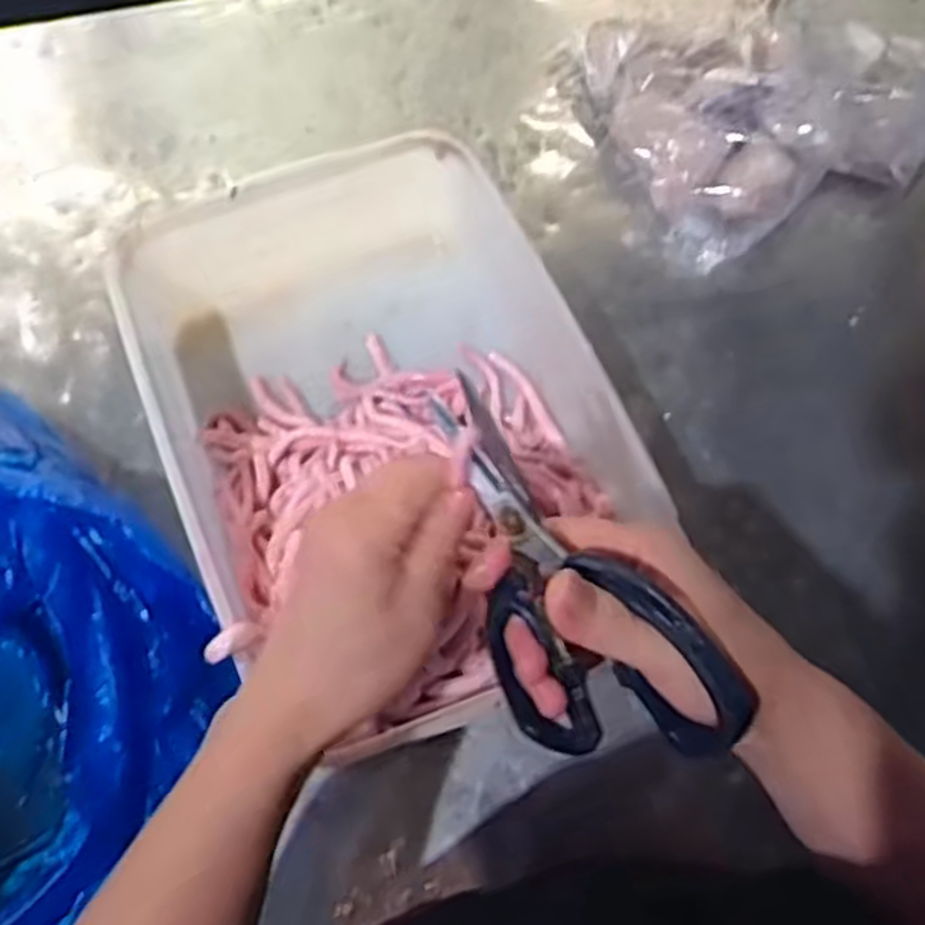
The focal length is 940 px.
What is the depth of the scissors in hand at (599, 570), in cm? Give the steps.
Edge pixels: (458, 380), (755, 691)
Physical size ~ 17.2 cm
Size in the image = sqrt((755 - 458)**2 + (691 - 380)**2) = 430 px
Depth = focal length * physical size / size in the image = 940 * 17.2 / 430 = 37.6 cm
